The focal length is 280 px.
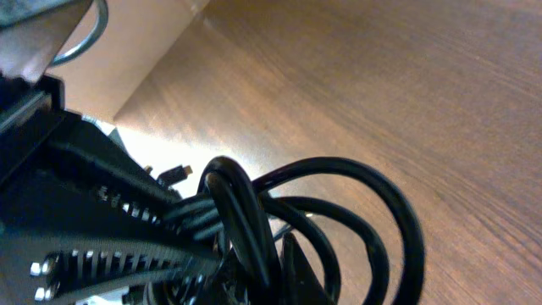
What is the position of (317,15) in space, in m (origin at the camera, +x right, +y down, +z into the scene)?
(0.097, -0.272, 0.548)

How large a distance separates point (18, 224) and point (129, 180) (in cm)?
3.6

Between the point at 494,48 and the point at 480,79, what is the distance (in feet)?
0.160

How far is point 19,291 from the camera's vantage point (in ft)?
0.297

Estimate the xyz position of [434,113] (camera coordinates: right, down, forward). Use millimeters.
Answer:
(237, -53, 389)

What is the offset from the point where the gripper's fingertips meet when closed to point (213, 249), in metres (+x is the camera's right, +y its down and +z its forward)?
(-0.024, 0.009, 0.028)

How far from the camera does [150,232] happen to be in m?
0.103

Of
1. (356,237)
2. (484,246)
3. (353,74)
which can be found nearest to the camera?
(484,246)

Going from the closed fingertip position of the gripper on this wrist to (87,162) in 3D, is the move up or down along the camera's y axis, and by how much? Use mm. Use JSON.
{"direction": "up", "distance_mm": 31}

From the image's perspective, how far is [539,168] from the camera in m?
0.318

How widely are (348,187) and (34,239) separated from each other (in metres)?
0.387

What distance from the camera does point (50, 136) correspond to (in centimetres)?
9.6

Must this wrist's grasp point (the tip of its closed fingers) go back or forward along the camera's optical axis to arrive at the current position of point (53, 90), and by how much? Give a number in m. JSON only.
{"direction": "forward", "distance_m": 0.024}

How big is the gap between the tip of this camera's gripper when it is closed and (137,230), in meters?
0.047

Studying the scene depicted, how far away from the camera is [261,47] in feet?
1.947

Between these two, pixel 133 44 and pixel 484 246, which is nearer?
pixel 484 246

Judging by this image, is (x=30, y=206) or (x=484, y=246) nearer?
(x=30, y=206)

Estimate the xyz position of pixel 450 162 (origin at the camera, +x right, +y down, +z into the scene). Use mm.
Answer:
(241, 14, 362)

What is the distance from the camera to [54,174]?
0.095 m

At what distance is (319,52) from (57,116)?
1.584 feet

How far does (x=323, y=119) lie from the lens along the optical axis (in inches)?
18.47

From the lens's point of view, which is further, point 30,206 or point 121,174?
point 121,174

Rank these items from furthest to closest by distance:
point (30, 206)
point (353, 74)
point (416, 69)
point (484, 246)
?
1. point (353, 74)
2. point (416, 69)
3. point (484, 246)
4. point (30, 206)

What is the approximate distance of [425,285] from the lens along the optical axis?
333 mm

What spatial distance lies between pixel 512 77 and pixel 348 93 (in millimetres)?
214

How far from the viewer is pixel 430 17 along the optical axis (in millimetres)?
436

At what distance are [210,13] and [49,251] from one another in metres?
0.756
